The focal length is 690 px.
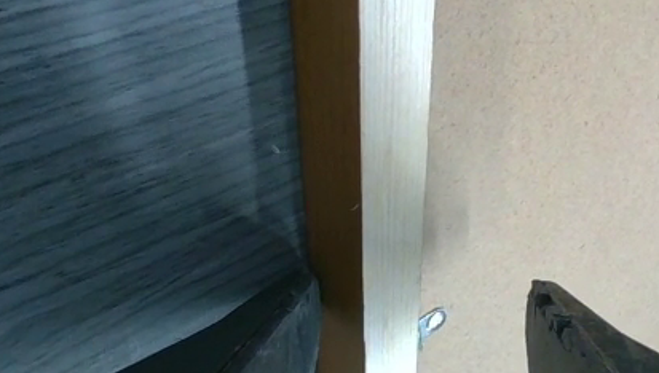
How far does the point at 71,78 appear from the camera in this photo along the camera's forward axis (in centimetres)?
10.5

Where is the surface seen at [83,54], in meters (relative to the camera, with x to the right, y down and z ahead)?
(-0.034, -0.019, 0.104)

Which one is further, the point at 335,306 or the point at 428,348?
the point at 428,348

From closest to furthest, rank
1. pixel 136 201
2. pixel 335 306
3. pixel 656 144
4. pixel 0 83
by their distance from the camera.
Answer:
pixel 0 83, pixel 136 201, pixel 335 306, pixel 656 144

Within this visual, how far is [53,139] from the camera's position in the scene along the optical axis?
0.107 meters

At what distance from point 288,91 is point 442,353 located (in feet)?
0.297

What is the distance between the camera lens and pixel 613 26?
15.7 cm

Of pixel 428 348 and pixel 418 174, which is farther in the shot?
pixel 428 348

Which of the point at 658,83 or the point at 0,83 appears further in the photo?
the point at 658,83

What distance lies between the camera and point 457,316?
0.177 metres

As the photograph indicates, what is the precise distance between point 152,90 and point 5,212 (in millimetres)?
28

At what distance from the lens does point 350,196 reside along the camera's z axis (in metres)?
0.125

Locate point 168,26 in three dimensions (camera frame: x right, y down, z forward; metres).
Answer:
(-0.024, -0.024, 0.108)

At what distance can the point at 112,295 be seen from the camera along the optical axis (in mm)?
126

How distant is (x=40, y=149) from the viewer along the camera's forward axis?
0.351 ft

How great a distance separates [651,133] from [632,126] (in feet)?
0.043

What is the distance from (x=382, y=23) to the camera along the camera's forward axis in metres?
0.106

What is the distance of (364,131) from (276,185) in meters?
0.027

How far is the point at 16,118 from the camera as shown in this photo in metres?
0.103

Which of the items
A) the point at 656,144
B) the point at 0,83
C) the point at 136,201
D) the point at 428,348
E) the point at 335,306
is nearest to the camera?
the point at 0,83

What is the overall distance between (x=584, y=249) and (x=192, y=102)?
135 mm

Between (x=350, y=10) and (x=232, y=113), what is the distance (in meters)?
0.029

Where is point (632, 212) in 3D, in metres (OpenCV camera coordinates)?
(0.097, 0.008, 0.209)
